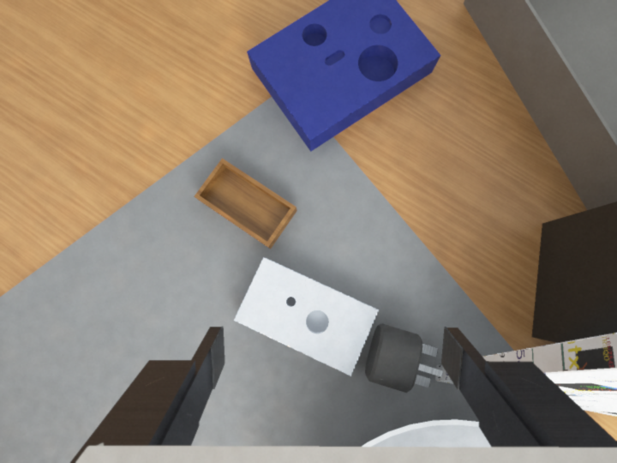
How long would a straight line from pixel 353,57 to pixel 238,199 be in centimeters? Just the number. 14.2
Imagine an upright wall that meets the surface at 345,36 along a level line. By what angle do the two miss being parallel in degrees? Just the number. 90
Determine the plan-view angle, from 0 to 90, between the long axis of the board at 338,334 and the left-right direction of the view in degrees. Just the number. 24
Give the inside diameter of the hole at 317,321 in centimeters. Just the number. 1.6
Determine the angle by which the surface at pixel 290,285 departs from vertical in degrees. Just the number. 90
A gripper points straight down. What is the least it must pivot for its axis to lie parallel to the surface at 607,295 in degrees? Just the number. 0
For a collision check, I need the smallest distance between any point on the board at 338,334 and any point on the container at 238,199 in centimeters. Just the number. 0.8
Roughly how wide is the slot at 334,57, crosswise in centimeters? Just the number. 0.8
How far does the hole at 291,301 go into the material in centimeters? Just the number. 1.3
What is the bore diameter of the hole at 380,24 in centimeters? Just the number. 1.7
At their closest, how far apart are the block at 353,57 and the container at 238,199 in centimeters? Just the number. 4.7
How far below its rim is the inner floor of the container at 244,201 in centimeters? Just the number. 1.1
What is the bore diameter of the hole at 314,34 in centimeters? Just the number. 2.0
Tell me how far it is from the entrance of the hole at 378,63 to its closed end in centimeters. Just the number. 1.4
